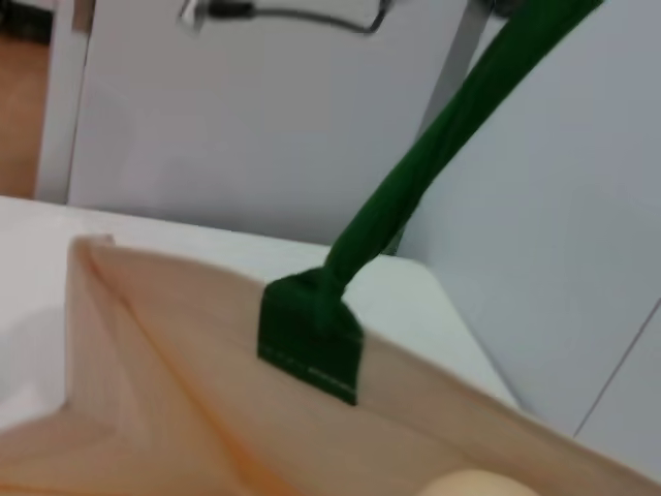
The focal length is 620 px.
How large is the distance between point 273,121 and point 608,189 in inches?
13.63

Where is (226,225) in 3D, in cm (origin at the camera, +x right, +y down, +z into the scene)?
(-12.9, -2.7, 72.7)

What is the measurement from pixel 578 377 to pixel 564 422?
0.041m

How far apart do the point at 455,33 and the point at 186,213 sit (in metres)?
0.357

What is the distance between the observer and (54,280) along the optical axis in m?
0.519

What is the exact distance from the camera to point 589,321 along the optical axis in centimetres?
50.3

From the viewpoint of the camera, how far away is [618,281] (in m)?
0.478

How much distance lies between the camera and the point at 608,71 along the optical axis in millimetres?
504

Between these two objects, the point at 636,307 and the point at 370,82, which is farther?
the point at 370,82

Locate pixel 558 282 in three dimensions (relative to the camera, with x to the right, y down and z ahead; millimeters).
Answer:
(189, 28, 537)

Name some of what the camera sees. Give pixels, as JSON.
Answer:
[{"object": "pastry", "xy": [479, 484]}]

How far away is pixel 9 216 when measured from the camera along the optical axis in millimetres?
579

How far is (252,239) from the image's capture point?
674 millimetres

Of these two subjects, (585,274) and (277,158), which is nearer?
(585,274)

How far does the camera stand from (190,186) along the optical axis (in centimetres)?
68.6

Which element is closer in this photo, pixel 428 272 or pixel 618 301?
pixel 618 301

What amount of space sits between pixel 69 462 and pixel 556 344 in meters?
0.383

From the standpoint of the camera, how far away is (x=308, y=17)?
623 millimetres
